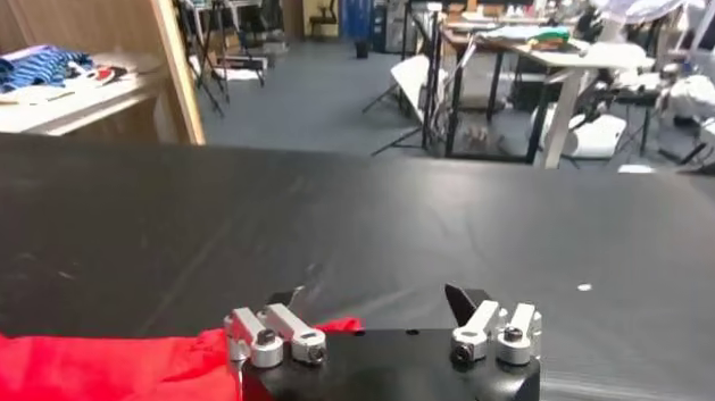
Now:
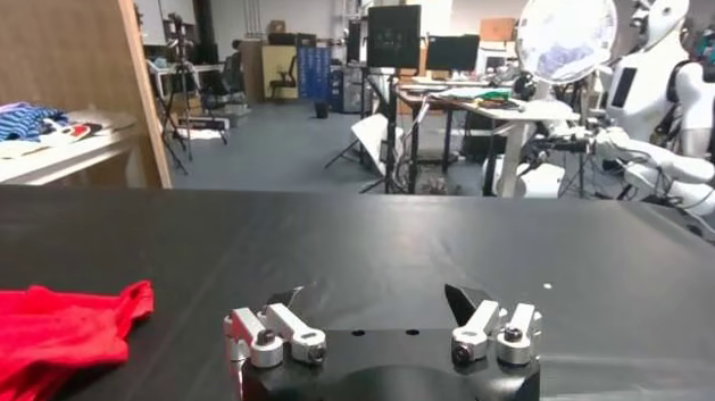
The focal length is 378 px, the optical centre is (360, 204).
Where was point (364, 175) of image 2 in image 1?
[402, 121]
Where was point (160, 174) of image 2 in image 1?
[185, 121]
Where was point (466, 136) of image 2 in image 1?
[516, 81]
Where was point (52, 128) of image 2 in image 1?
[77, 73]
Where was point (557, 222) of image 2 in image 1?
[608, 201]
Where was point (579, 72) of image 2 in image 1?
[660, 7]
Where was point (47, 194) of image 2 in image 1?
[59, 147]
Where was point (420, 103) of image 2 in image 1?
[465, 45]
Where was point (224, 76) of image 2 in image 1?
[262, 12]
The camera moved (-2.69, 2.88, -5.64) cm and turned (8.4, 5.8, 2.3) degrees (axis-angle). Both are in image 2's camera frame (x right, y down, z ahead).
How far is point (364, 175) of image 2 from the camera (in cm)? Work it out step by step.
In image 1: (402, 121)
Lens distortion: small
Corrected for the turn = (402, 121) rotated by (-8.4, -5.8, -2.3) degrees = (361, 177)
Disparity in x = 361 − 364 = -3 px, too small to triangulate
Estimated depth ≈ 320.6 cm
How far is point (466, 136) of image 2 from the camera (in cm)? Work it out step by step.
In image 1: (516, 81)
Lens distortion: small
Corrected for the turn = (516, 81) rotated by (-8.4, -5.8, -2.3) degrees = (465, 138)
Disparity in y = 138 − 136 = 2 px, too small to triangulate
Estimated depth ≈ 369.6 cm
